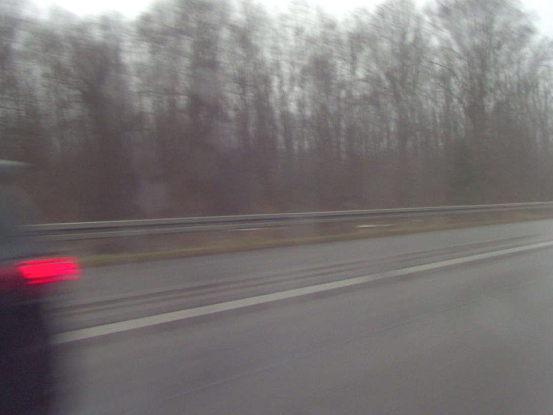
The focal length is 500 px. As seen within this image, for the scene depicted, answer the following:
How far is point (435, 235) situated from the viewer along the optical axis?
1522 cm

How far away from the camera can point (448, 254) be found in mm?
10998

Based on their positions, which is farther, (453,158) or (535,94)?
(535,94)

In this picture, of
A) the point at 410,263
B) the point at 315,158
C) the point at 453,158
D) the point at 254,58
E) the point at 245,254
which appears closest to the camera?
the point at 254,58

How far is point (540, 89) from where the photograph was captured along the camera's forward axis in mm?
55384

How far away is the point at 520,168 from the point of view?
47.1m

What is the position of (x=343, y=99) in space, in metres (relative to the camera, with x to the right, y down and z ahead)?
(7.54, -11.76, 56.63)

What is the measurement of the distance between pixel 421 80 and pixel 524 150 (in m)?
17.4

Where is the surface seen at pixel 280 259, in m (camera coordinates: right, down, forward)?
(0.07, 0.98, 9.80)

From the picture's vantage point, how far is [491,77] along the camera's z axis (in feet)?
176

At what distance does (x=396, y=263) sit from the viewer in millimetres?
9664

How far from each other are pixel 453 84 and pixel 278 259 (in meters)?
50.0

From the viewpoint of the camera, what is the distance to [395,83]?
55.7m

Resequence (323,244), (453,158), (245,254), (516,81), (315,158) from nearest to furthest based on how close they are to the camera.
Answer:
1. (245,254)
2. (323,244)
3. (315,158)
4. (453,158)
5. (516,81)

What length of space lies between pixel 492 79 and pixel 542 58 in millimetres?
7106

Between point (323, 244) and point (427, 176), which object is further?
point (427, 176)

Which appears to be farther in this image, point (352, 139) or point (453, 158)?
point (352, 139)

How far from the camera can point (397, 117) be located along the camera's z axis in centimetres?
5818

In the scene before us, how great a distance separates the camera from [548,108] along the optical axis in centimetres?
5073

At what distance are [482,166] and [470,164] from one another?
160 centimetres

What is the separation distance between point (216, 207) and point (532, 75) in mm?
43404

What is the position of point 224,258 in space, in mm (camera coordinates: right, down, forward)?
(-1036, 978, 9918)

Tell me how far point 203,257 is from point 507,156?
156ft
